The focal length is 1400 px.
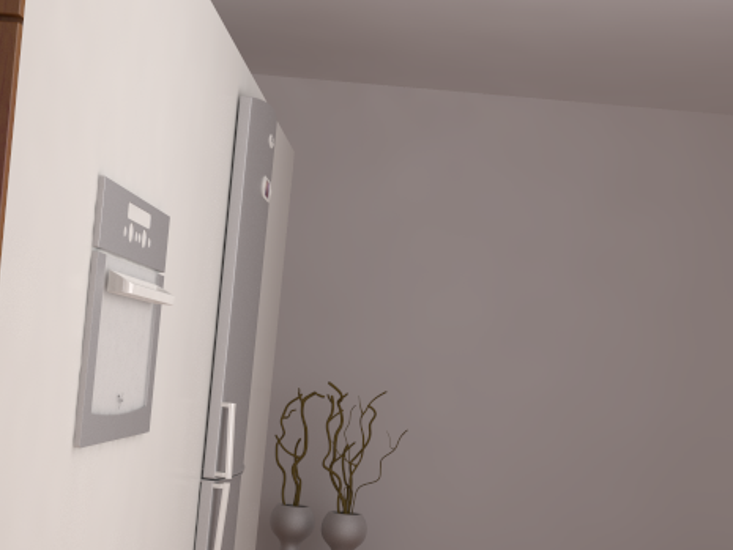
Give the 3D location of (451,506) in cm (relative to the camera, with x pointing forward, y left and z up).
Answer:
(643, -39, -107)

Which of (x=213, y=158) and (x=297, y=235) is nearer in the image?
(x=213, y=158)

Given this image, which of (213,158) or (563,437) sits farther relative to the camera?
(563,437)

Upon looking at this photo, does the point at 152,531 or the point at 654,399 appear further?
the point at 654,399

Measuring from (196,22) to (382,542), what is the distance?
150 inches

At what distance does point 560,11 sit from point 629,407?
2151 mm

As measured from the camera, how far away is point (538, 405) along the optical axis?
6.45 metres

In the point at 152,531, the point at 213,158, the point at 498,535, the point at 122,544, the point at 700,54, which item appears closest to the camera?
the point at 122,544

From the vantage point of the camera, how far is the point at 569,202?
651 cm

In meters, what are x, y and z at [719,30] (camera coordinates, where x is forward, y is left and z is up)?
(5.07, -1.24, 0.86)

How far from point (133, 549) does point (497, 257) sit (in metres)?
3.82

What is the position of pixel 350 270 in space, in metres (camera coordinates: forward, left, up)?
(6.52, 0.07, 0.02)

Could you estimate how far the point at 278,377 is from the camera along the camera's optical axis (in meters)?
6.50

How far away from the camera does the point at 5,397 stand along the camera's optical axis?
1891mm

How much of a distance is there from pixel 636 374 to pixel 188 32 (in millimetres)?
3903

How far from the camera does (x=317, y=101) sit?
658 centimetres

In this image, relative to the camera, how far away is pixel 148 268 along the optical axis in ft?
9.24

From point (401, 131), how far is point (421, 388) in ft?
3.92

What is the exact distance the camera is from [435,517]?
643cm

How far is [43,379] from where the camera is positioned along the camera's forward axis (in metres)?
2.08

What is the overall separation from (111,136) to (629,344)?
442 cm

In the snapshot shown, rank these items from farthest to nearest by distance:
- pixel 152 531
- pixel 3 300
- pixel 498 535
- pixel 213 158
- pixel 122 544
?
pixel 498 535, pixel 213 158, pixel 152 531, pixel 122 544, pixel 3 300

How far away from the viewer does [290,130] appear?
6577 mm
